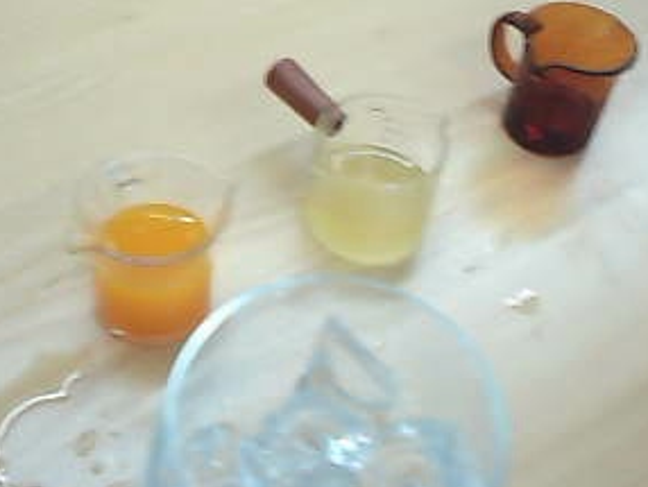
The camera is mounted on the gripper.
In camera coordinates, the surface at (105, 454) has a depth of 406 millimetres.
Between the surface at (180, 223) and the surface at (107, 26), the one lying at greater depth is the surface at (107, 26).
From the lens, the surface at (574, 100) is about 508 millimetres away.
